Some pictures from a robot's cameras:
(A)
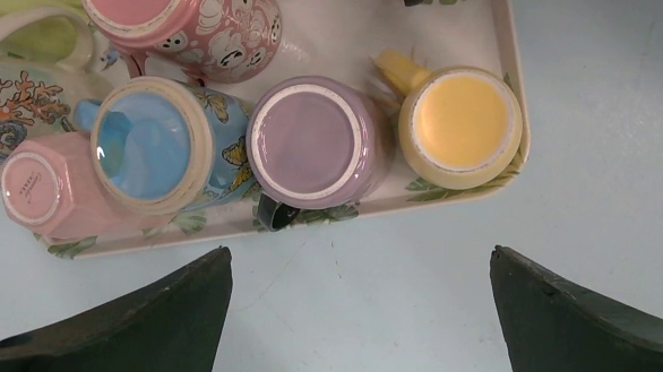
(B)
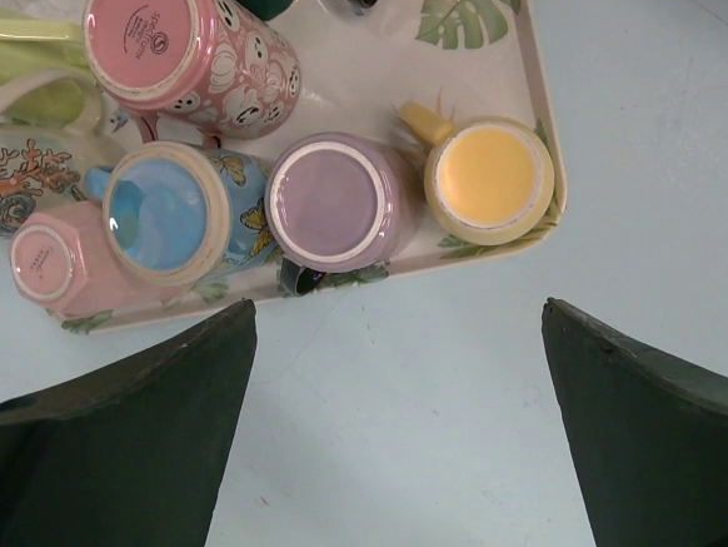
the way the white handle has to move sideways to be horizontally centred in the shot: right.
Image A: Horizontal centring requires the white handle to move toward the right.
